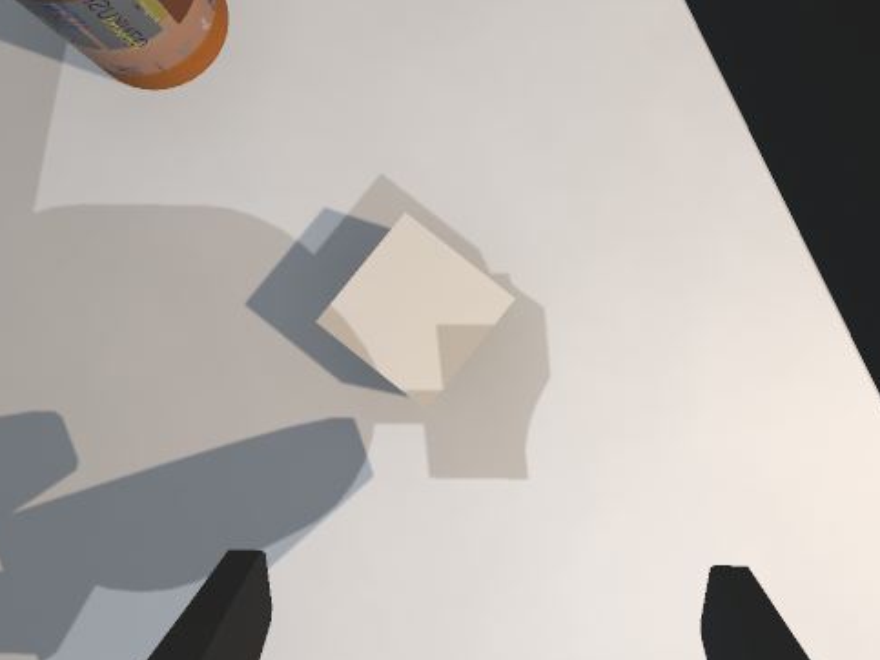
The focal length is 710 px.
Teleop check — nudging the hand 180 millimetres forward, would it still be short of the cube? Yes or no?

no

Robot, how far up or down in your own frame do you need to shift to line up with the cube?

Should be 20 millimetres up.

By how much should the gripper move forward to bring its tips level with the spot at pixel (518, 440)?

114 millimetres more.

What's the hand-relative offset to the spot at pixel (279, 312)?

81 millimetres to the left, 1 millimetre up and 133 millimetres forward to get there.

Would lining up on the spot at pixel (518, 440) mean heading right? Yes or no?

yes

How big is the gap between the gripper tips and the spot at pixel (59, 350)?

About 205 millimetres from the spot at pixel (59, 350).

